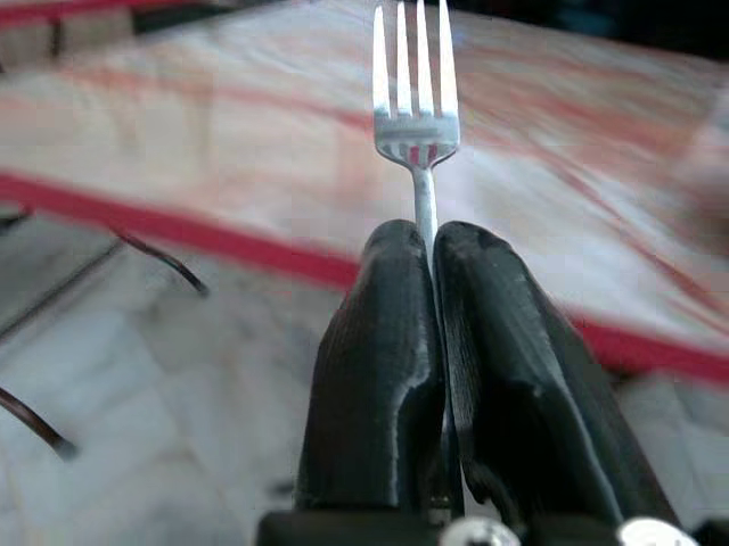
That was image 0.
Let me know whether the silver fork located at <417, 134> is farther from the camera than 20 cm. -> no
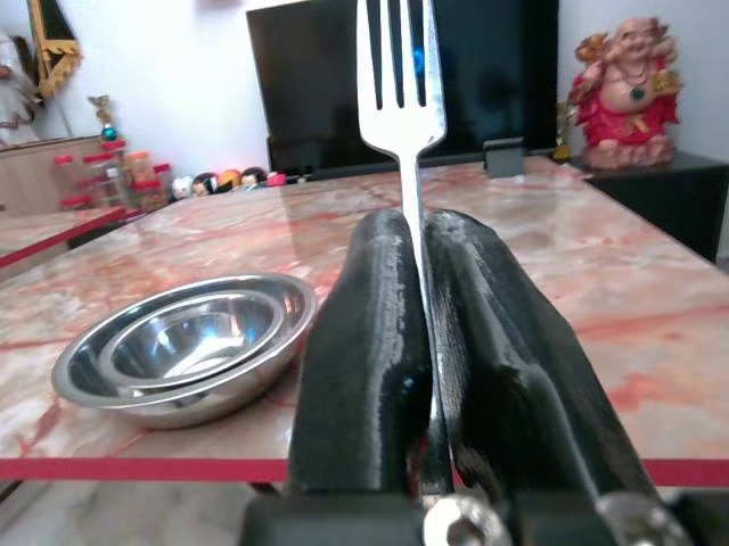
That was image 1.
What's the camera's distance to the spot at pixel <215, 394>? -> 27 cm
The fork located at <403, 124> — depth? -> 11 cm
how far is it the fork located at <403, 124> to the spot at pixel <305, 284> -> 26 cm
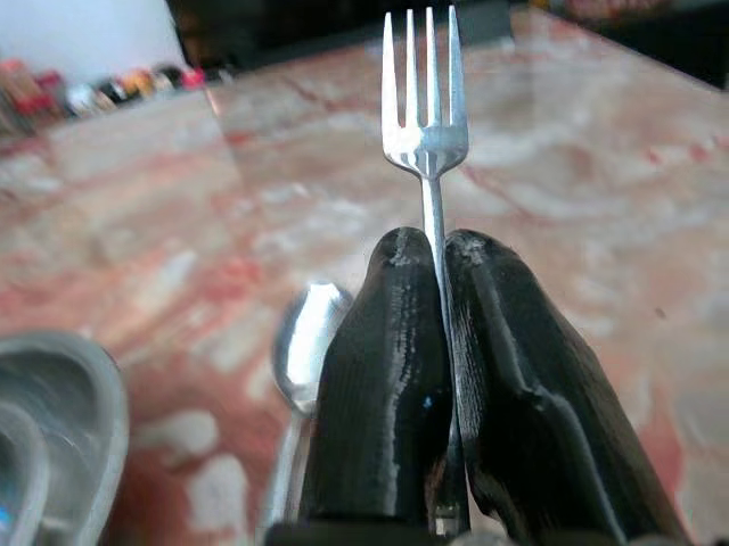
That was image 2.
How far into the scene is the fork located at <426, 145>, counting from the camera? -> 12 cm
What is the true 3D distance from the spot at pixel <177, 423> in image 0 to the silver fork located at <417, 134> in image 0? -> 92 cm
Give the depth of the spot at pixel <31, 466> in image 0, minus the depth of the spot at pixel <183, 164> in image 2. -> 36 cm
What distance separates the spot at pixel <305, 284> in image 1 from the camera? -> 36 cm
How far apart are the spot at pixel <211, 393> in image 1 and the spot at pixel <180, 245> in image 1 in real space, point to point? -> 52 cm
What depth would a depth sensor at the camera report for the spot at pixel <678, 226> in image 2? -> 22 cm
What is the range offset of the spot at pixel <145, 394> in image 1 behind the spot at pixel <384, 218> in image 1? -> 19 cm
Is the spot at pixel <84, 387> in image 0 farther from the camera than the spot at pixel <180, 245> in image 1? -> yes
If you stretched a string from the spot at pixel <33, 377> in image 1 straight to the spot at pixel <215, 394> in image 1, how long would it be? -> 23 cm
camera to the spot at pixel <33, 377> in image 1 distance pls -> 39 cm
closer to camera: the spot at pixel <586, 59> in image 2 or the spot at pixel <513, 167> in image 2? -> the spot at pixel <513, 167> in image 2
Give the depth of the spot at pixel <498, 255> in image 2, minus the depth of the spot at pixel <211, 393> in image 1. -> -19 cm
